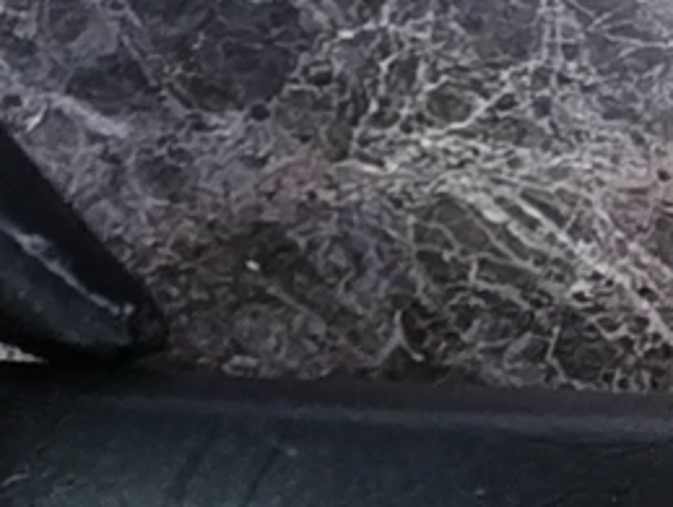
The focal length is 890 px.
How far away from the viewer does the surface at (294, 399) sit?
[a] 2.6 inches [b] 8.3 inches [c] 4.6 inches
a
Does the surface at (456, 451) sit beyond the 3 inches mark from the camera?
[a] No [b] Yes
a
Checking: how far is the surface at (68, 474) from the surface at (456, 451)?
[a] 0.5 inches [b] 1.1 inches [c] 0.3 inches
b
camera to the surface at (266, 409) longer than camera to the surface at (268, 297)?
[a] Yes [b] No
b
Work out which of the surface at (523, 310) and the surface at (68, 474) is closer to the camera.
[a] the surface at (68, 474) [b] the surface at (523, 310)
a
